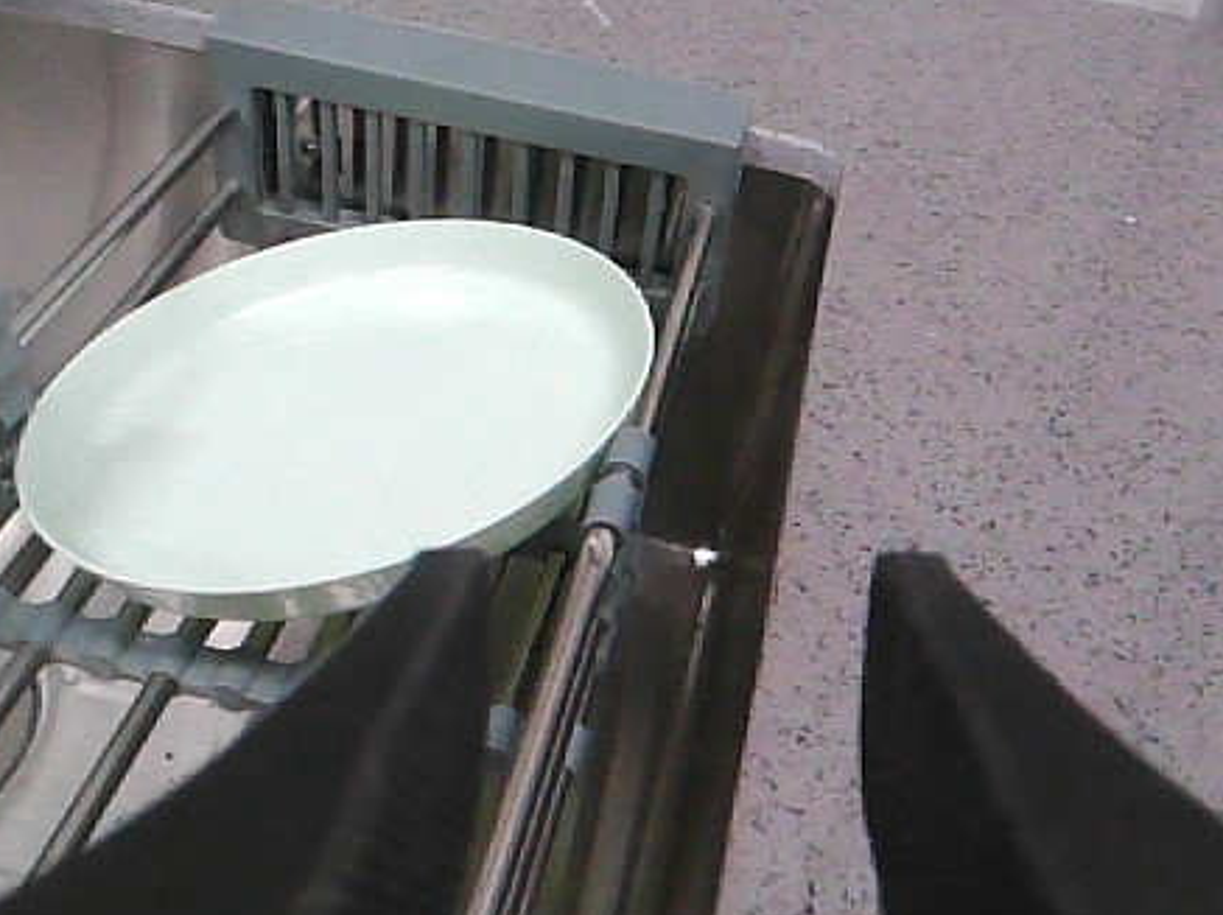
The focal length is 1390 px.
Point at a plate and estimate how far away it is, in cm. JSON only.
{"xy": [342, 404], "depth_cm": 43.0}
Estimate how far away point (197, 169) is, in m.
0.499
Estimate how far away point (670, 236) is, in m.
0.500
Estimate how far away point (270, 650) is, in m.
0.380
